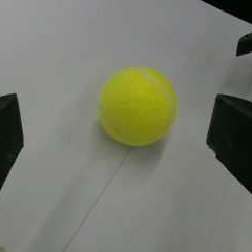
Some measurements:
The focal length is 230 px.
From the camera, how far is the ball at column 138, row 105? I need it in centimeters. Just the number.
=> 16.4
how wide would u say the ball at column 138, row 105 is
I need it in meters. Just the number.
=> 0.062
